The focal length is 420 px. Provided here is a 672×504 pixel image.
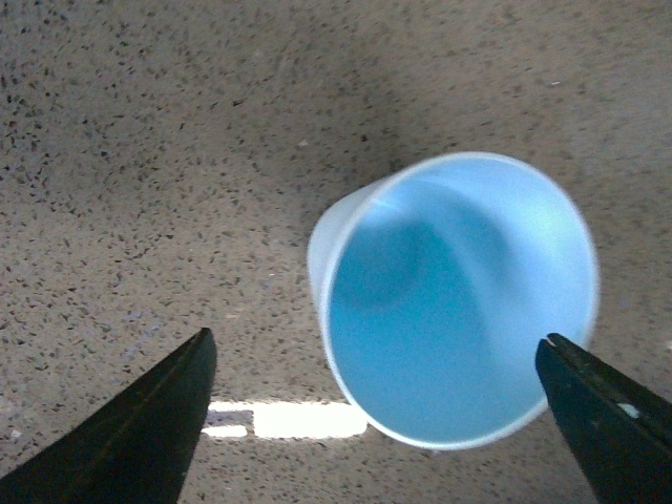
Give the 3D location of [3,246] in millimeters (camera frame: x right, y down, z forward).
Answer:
(-124, -4, 155)

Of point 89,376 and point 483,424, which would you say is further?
point 89,376

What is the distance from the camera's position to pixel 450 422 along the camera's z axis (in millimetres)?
111

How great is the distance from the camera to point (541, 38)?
18.9 cm

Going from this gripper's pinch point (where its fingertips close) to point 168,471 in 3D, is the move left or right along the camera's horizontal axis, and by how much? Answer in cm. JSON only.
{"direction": "left", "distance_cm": 4.1}

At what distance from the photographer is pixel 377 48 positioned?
0.175 m

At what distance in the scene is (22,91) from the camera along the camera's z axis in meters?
0.149

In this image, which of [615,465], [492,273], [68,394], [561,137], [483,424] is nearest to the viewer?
[615,465]

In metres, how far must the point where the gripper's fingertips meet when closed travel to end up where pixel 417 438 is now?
0.024

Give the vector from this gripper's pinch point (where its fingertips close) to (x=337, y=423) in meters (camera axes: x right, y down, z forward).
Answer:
(-0.008, 0.055, 0.090)

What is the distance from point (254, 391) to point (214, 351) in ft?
0.289

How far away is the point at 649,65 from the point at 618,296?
0.377 ft

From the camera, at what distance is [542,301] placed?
0.127 meters

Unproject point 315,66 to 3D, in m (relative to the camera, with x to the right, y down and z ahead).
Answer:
(-0.008, -0.078, 0.171)

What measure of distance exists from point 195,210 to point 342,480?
140 mm

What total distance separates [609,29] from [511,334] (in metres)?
0.164

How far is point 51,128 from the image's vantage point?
153 mm

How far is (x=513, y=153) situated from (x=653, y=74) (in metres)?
0.085

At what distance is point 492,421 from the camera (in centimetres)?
11.0

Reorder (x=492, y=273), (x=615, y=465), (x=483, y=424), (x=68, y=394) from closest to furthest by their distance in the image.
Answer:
1. (x=615, y=465)
2. (x=483, y=424)
3. (x=492, y=273)
4. (x=68, y=394)

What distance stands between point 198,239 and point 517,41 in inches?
6.49

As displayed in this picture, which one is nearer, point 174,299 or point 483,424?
point 483,424

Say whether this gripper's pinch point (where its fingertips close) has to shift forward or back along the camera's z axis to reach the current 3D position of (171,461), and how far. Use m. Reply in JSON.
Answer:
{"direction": "back", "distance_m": 0.022}

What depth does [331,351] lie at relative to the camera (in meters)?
0.096

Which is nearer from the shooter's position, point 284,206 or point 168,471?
point 168,471

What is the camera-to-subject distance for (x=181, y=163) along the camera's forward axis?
16.5cm

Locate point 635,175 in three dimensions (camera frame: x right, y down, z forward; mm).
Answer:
(151, -41, 209)
